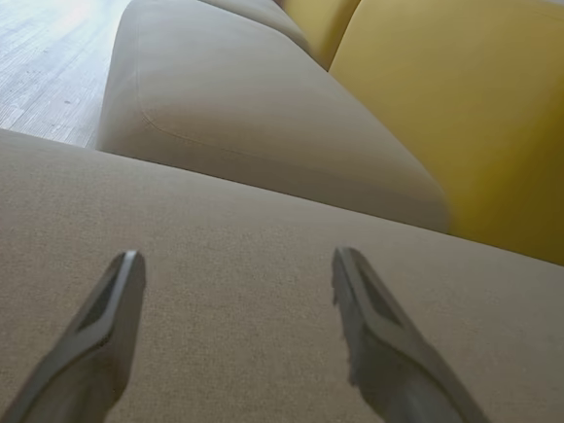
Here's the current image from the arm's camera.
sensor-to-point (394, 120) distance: 1.106 metres
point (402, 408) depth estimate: 0.074 metres
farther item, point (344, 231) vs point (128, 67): point (128, 67)
